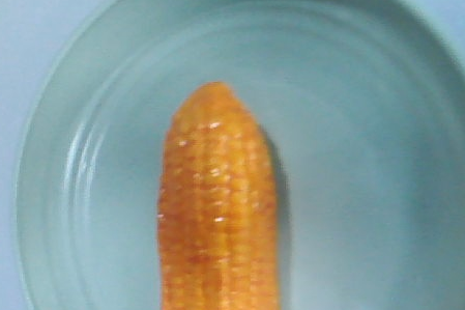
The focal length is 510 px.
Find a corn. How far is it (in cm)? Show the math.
Pixel: (218, 198)
Edges: (160, 267), (275, 263)
Apparent size = sqrt((275 - 160)^2 + (267 - 263)^2) = 115 px
Actual size: about 4.2 cm
Distance from the camera = focal length * actual size / apparent size = 510 * 4.2 / 115 = 18.6 cm
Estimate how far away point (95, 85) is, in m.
0.209
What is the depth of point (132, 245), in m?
0.229
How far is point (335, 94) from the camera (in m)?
0.188
